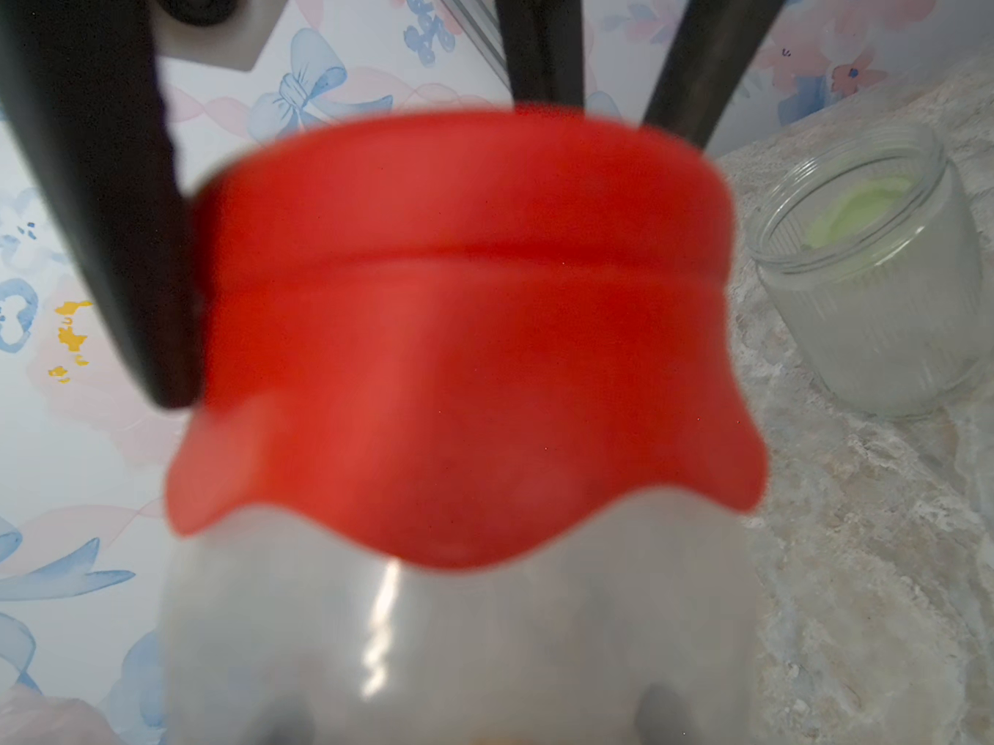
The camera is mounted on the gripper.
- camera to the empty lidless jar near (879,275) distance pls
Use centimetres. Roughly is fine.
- Approximately 21 centimetres.
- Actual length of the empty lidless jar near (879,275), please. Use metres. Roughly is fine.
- 0.14 metres, roughly.
